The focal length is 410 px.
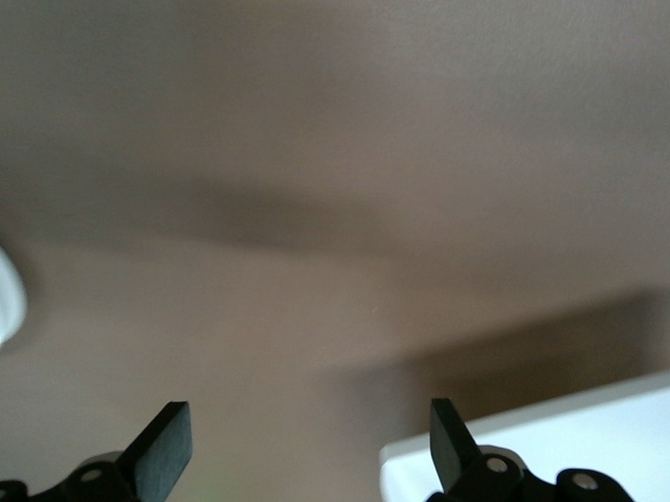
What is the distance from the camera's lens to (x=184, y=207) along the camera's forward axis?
0.847ft

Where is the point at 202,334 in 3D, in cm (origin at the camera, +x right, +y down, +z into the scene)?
(-10.5, 6.1, 31.5)

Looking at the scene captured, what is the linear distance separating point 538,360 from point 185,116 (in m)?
0.32

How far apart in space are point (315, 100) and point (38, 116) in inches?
6.23

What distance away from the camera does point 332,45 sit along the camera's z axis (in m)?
0.21

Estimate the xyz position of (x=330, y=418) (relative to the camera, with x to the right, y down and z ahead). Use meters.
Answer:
(-0.007, 0.149, 0.369)

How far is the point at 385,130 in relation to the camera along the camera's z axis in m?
0.23

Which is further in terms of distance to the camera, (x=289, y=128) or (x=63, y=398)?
(x=63, y=398)

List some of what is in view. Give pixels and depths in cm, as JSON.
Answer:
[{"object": "drawer", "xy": [545, 445], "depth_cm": 26.9}]

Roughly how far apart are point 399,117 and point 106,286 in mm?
234

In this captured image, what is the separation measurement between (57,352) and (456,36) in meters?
0.37

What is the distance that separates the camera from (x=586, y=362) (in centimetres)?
33.0

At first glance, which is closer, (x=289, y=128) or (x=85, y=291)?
(x=289, y=128)

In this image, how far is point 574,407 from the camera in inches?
10.05

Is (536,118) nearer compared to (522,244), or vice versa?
(536,118)

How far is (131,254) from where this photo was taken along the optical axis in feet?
0.91

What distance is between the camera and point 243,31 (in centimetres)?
20.6

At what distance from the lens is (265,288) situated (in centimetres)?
29.1
